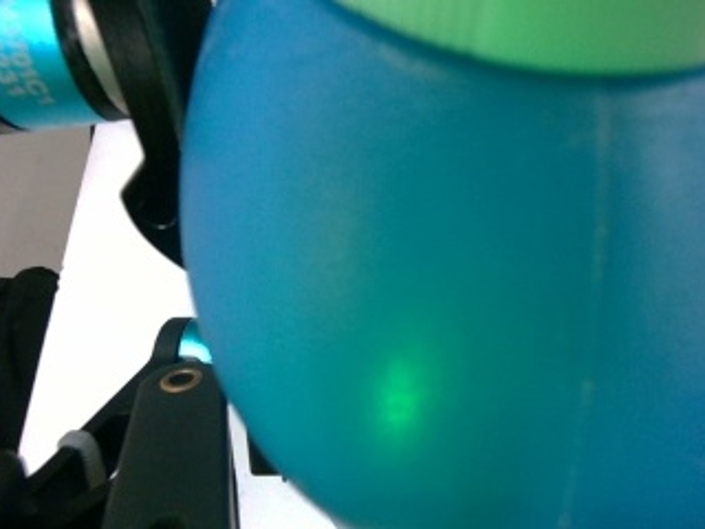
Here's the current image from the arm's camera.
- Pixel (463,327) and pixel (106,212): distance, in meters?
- ~0.29 meters
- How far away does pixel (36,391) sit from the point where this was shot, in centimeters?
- Roughly 23 centimeters from the viewpoint.
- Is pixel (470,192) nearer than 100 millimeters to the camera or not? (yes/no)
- Yes
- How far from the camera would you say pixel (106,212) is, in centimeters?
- Pixel (106,212) sits about 29 centimeters away.
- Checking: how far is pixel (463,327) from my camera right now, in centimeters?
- Approximately 5 centimeters.
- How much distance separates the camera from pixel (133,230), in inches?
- The depth is 11 inches.
